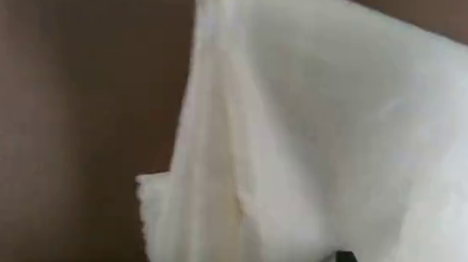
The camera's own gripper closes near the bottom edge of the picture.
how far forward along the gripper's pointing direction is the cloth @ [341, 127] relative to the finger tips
5 millimetres
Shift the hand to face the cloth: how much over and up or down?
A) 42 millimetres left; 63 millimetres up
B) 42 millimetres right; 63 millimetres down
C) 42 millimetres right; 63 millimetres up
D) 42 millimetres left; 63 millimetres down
C
